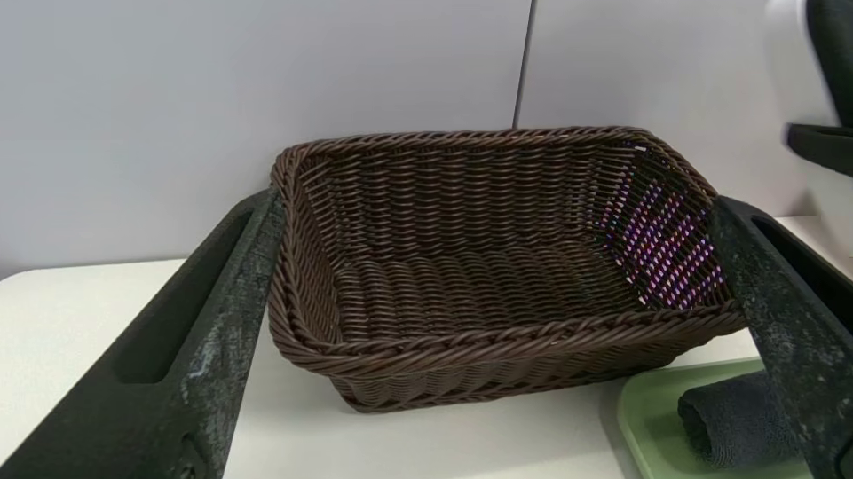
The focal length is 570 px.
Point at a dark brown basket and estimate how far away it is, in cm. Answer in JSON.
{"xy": [497, 272], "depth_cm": 45.5}
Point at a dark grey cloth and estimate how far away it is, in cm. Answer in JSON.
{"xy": [738, 429], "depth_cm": 31.8}
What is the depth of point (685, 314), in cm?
31.1
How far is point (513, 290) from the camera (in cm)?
44.0
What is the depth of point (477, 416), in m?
0.365
